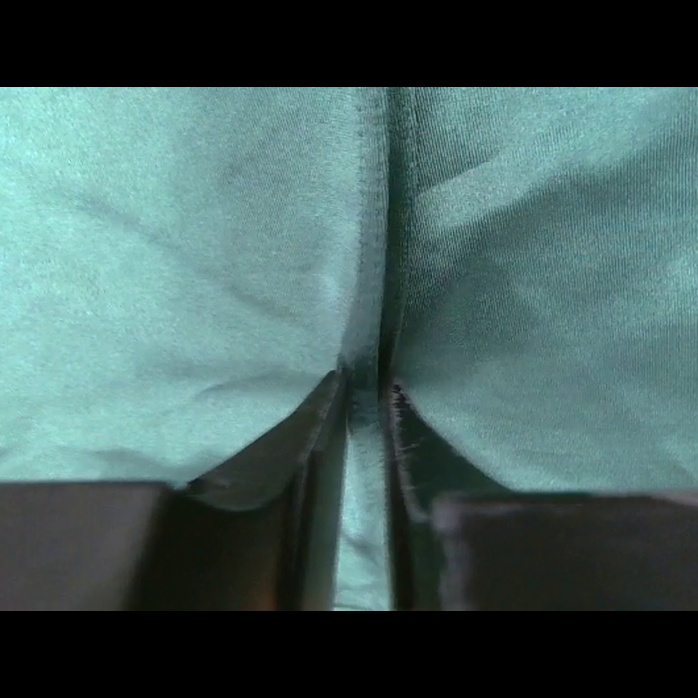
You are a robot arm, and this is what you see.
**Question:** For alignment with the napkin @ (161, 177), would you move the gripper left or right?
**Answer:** Left

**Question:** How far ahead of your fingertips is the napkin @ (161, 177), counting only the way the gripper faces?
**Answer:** 32 millimetres

